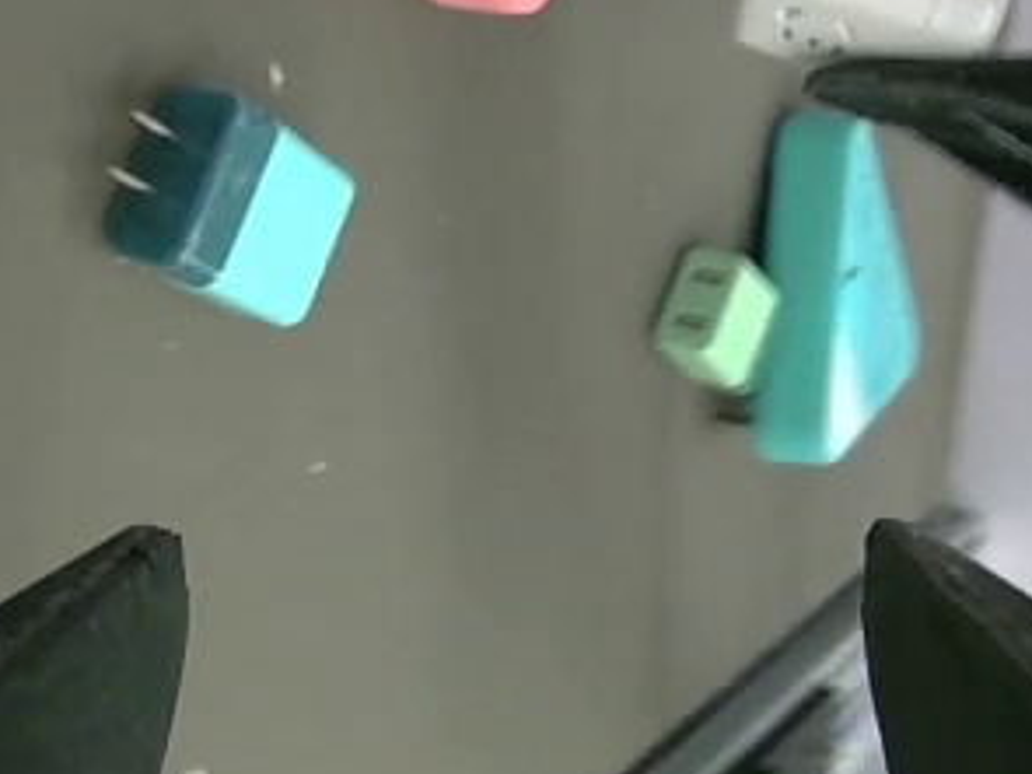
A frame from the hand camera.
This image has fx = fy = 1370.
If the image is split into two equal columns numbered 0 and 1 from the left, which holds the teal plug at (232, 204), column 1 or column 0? Column 0
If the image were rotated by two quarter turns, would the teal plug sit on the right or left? Right
